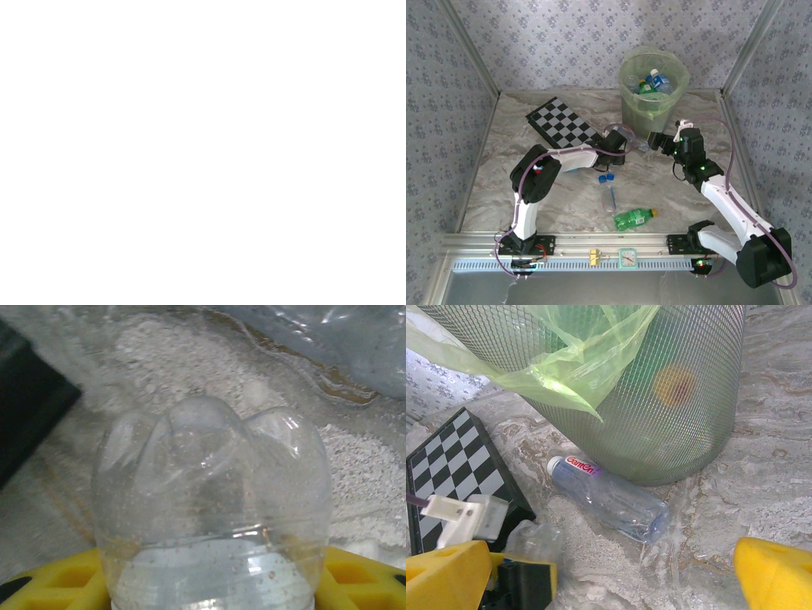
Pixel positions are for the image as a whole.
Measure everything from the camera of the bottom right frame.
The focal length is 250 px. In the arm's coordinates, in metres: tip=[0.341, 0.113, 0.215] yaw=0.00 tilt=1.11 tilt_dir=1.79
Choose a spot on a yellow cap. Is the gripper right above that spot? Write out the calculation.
Yellow cap: pixel (675, 383)
Where the gripper would land: (694, 601)
Error right in the image ≈ 0.037 m (measured parallel to the ground, though from here the point appears left of the landing spot)
Error up in the image ≈ 0.121 m
Image right, in the arm's axes = (cos(yaw), sin(yaw)) = (cos(0.00), sin(0.00)) = (1.000, 0.000)
Image up, in the arm's axes = (-sin(yaw), cos(yaw)) = (0.000, 1.000)
Move = error right · image right + error up · image up = 0.037 · (1.000, 0.000) + 0.121 · (0.000, 1.000) = (0.037, 0.121) m
New position = tip + move = (0.341, 0.113) + (0.037, 0.121) = (0.378, 0.234) m
Distance to move = √(0.037² + 0.121²) = 0.127 m
Lined up (within 0.02 m)? 0.127 ≥ 0.02, so no
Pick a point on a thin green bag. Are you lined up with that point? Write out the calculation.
Thin green bag: pixel (578, 362)
Where the gripper would land: (694, 601)
Error right in the image ≈ -0.008 m
Error up in the image ≈ 0.094 m
Image right, in the arm's axes = (cos(yaw), sin(yaw)) = (cos(0.00), sin(0.00)) = (1.000, 0.000)
Image up, in the arm's axes = (-sin(yaw), cos(yaw)) = (0.000, 1.000)
Move = error right · image right + error up · image up = -0.008 · (1.000, 0.000) + 0.094 · (0.000, 1.000) = (-0.008, 0.094) m
New position = tip + move = (0.341, 0.113) + (-0.008, 0.094) = (0.333, 0.207) m
Distance to move = √((-0.008)² + 0.094²) = 0.094 m
Lined up (within 0.02 m)? 0.094 ≥ 0.02, so no
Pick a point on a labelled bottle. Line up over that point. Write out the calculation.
Labelled bottle: pixel (609, 494)
Where the gripper would land: (694, 601)
Error right in the image ≈ -0.064 m
Error up in the image ≈ 0.104 m
Image right, in the arm's axes = (cos(yaw), sin(yaw)) = (cos(0.00), sin(0.00)) = (1.000, 0.000)
Image up, in the arm's axes = (-sin(yaw), cos(yaw)) = (0.000, 1.000)
Move = error right · image right + error up · image up = -0.064 · (1.000, 0.000) + 0.104 · (0.000, 1.000) = (-0.064, 0.104) m
New position = tip + move = (0.341, 0.113) + (-0.064, 0.104) = (0.277, 0.217) m
Distance to move = √((-0.064)² + 0.104²) = 0.122 m
Already lined up (within 0.02 m)? 0.122 ≥ 0.02, so no
